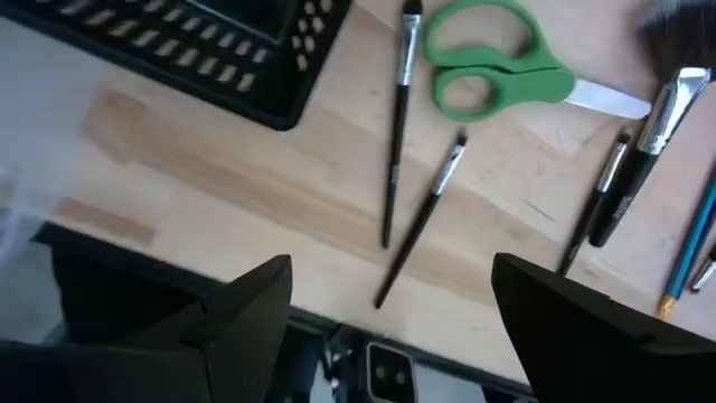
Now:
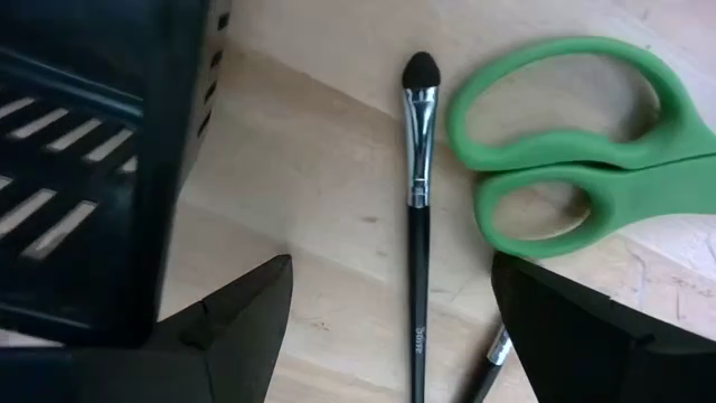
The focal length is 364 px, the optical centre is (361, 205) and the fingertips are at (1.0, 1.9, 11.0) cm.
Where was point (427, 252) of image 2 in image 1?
[405, 116]
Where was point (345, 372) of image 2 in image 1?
[346, 198]
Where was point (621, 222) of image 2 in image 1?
[509, 104]
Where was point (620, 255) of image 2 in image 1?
[510, 129]
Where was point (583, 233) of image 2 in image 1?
[488, 109]
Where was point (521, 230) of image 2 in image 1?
[457, 106]
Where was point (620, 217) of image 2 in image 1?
[507, 101]
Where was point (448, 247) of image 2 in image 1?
[417, 115]
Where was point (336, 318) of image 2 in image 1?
[345, 159]
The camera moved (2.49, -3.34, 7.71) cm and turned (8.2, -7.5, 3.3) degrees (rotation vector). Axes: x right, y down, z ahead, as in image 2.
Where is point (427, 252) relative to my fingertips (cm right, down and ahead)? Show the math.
In image 1: (405, 116)
Lens distortion: small
With the camera's turn undone = (405, 116) rotated by (-8.2, 7.5, -3.3) degrees = (449, 165)
Disparity in y = 165 - 252 = -87 px
Pixels from centre = 165 - 205 = -40 px
Depth = (focal length * move down - pixels from centre * move ahead) / disparity = (364 * (-3.34) - (-40) * 7.71) / (-87) = (-1215.76 - (-308.4)) / (-87) = -907.36 / (-87) = 10.4 cm
Right of the camera = (x - centre x) * depth / focal length = (427 - 361) * 10.4 / 364 = 1.9 cm
Down from the camera = (y - centre y) * depth / focal length = (252 - 205) * 10.4 / 364 = 1.3 cm
Offset = (right, down, depth) - fingertips = (1.9, 1.3, 10.4) - (1.0, 1.9, 11.0) = (0.9, -0.6, -0.6) cm
If I closed now, would that point be between the fingertips? yes
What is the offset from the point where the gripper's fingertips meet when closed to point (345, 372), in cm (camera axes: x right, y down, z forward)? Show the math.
In image 1: (346, 198)
Lens distortion: small
With the camera's turn undone = (346, 198) rotated by (-8.2, 7.5, -3.3) degrees = (395, 250)
Disparity in y = 250 - 372 = -122 px
Pixels from centre = 250 - 205 = 45 px
Depth = (focal length * move down - pixels from centre * move ahead) / disparity = (364 * (-3.34) - 45 * 7.71) / (-122) = (-1215.76 - 346.95) / (-122) = -1562.71 / (-122) = 12.8 cm
Right of the camera = (x - centre x) * depth / focal length = (345 - 361) * 12.8 / 364 = -0.6 cm
Down from the camera = (y - centre y) * depth / focal length = (372 - 205) * 12.8 / 364 = 5.9 cm
Offset = (right, down, depth) - fingertips = (-0.6, 5.9, 12.8) - (1.0, 1.9, 11.0) = (-1.6, 4.0, 1.8) cm
If I closed now, would that point be between the fingertips? no
